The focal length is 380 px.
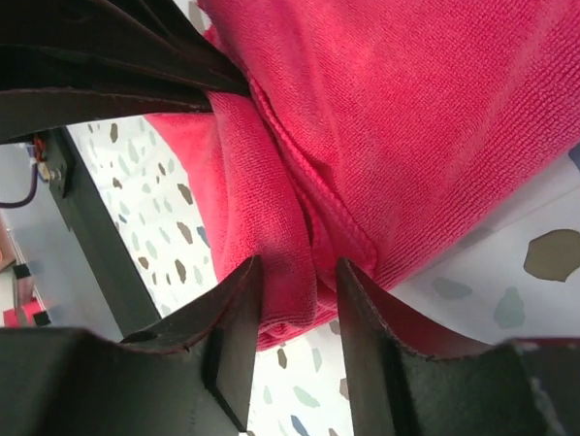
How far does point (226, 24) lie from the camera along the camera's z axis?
15.5cm

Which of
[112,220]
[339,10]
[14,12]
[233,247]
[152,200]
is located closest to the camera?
[14,12]

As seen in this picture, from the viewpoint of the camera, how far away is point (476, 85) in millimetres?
109

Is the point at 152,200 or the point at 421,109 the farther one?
the point at 152,200

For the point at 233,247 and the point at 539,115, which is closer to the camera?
the point at 539,115

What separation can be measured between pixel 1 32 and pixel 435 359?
0.11 metres

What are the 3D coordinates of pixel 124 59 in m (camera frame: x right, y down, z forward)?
(-0.051, -0.049, 0.119)

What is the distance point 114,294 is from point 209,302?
36.5cm

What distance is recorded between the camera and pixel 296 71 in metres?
0.15

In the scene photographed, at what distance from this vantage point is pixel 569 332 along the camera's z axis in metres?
0.11

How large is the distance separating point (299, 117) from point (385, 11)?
48mm

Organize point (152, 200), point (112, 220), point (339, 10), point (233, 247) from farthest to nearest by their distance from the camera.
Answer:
1. point (112, 220)
2. point (152, 200)
3. point (233, 247)
4. point (339, 10)

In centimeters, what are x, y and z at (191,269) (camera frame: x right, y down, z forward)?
(-7.2, 3.8, 28.1)

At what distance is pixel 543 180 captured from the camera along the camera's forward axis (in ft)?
0.35

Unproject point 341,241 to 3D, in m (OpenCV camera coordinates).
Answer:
(0.021, 0.009, 0.153)

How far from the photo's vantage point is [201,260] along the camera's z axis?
0.27 meters

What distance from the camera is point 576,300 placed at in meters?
0.11

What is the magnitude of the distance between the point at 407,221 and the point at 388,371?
80 millimetres

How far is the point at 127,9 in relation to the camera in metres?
0.13

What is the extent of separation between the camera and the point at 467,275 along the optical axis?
0.432ft

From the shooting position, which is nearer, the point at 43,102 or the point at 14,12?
the point at 14,12

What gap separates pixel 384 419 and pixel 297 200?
102 mm

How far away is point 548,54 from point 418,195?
0.05m
